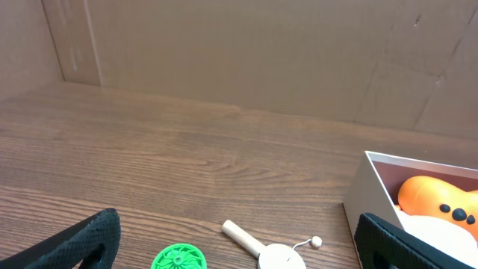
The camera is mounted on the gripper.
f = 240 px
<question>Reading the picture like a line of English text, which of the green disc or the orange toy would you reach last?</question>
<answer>The orange toy.</answer>
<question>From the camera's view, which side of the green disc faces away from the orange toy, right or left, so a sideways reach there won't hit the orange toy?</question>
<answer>Left.</answer>
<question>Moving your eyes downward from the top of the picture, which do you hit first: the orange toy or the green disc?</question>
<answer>The orange toy.</answer>
